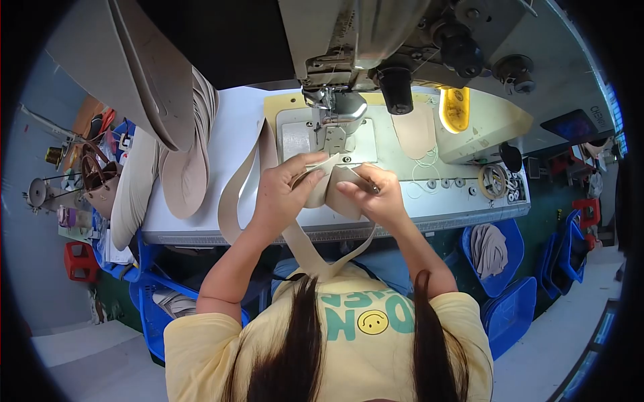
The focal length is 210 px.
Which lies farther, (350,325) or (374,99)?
(374,99)

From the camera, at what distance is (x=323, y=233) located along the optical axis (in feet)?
1.372

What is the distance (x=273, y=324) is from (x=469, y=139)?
42.1 centimetres

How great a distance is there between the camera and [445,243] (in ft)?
3.688

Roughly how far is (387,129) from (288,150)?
0.724 feet

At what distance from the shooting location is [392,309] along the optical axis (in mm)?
228

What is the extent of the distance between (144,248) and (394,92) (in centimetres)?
66.8

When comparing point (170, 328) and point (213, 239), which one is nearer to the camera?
point (170, 328)

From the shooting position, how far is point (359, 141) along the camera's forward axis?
1.347ft

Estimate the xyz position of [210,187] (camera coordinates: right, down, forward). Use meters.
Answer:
(-0.252, -0.040, 0.435)

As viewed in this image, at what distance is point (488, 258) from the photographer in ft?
3.135

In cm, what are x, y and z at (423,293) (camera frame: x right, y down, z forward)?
(14.8, 12.6, 24.3)

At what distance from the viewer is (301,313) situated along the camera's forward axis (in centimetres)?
21.5

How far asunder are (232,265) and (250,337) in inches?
4.81

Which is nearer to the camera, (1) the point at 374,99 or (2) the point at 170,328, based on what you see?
(2) the point at 170,328

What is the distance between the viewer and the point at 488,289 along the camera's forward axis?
89.2 cm

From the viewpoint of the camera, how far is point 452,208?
15.87 inches

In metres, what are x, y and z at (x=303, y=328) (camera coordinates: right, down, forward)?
(-0.016, 0.137, 0.197)

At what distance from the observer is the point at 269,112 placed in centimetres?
43.1

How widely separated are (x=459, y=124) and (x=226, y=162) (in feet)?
1.522

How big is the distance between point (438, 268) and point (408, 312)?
0.130 m
